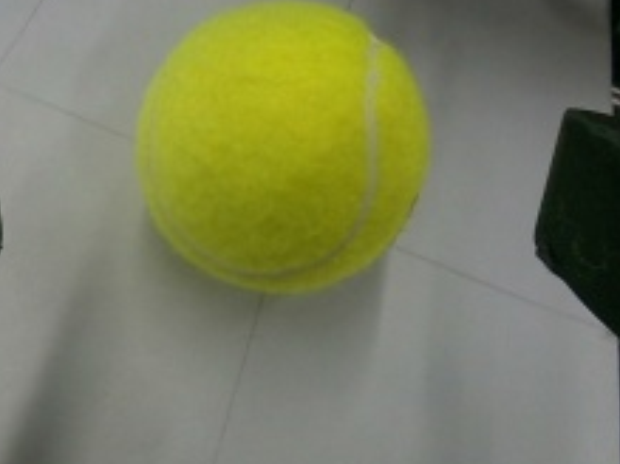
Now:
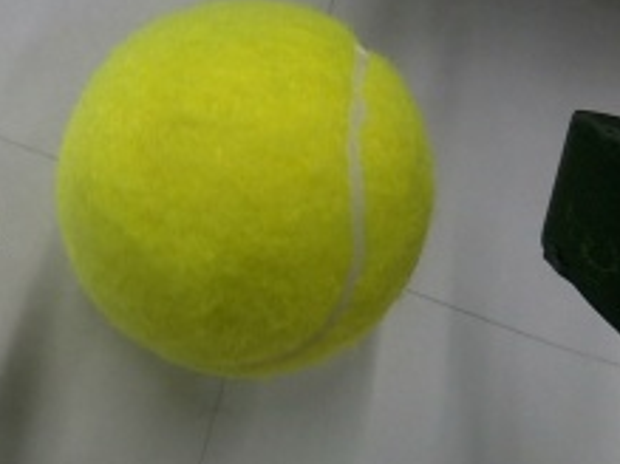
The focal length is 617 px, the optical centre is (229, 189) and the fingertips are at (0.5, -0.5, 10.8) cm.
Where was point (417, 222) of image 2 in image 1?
[418, 161]
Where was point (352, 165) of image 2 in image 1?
[369, 114]
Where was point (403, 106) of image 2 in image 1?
[406, 77]
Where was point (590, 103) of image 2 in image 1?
[576, 104]
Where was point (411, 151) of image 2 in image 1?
[412, 111]
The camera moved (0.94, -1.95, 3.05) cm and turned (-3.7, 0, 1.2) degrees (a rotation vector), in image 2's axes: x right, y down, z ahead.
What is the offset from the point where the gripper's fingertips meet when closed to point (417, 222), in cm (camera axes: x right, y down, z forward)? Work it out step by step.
In image 1: (418, 161)
Lens distortion: small
Without the rotation = (418, 161) rotated by (3.7, 0, -1.2) degrees = (418, 117)
Disparity in y = 117 - 222 = -105 px
Pixels from centre = 117 - 189 = -72 px
Depth = (focal length * move down - pixels from centre * move ahead) / disparity = (617 * (-1.95) - (-72) * 3.05) / (-105) = (-1203.15 - (-219.6)) / (-105) = -983.55 / (-105) = 9.4 cm
Right of the camera = (x - centre x) * depth / focal length = (417 - 229) * 9.4 / 617 = 2.9 cm
Down from the camera = (y - centre y) * depth / focal length = (222 - 189) * 9.4 / 617 = 0.5 cm
From the fingertips = (right, down, depth) - fingertips = (2.9, 0.5, 9.4) - (0.5, -0.5, 10.8) = (2.4, 1.0, -1.4) cm
Would closing now pinch that exact spot? maybe
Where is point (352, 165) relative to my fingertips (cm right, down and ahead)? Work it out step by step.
In image 1: (369, 114)
Lens distortion: small
Without the rotation = (369, 114) rotated by (3.7, 0, -1.2) degrees = (368, 70)
Disparity in y = 70 - 165 = -95 px
Pixels from centre = 70 - 189 = -119 px
Depth = (focal length * move down - pixels from centre * move ahead) / disparity = (617 * (-1.95) - (-119) * 3.05) / (-95) = (-1203.15 - (-362.95)) / (-95) = -840.2 / (-95) = 8.8 cm
Right of the camera = (x - centre x) * depth / focal length = (352 - 229) * 8.8 / 617 = 1.8 cm
Down from the camera = (y - centre y) * depth / focal length = (165 - 189) * 8.8 / 617 = -0.3 cm
From the fingertips = (right, down, depth) - fingertips = (1.8, -0.3, 8.8) - (0.5, -0.5, 10.8) = (1.3, 0.2, -2.0) cm
Would closing now pinch that exact spot? yes
